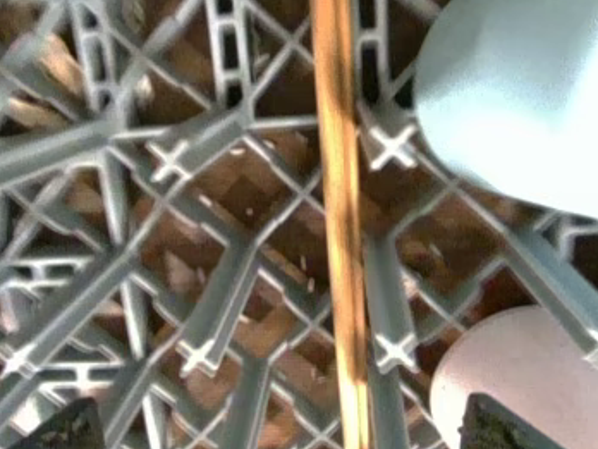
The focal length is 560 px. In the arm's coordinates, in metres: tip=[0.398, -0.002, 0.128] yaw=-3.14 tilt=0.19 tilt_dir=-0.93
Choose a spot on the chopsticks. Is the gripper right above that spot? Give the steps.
Chopsticks: at (335, 227)
Going straight down, the gripper lands at: (322, 222)
Gap right in the picture ≈ 0.005 m
Gap up in the picture ≈ -0.001 m
Picture right, in the arm's axes = (cos(yaw), sin(yaw)) = (cos(-3.14), sin(-3.14)) = (-1.000, -0.002)
Picture up, in the arm's axes = (-sin(yaw), cos(yaw)) = (0.002, -1.000)
Move = gap right × picture right + gap up × picture up = 0.005 × (-1.000, -0.002) + (-0.001) × (0.002, -1.000) = (-0.005, 0.001) m
Goal = tip + move = (0.398, -0.002) + (-0.005, 0.001) = (0.393, -0.001) m
Distance to move = √((-0.005)² + 0.001²) = 0.005 m
Lined up (within 0.02 m)? 0.005 < 0.02, so yes
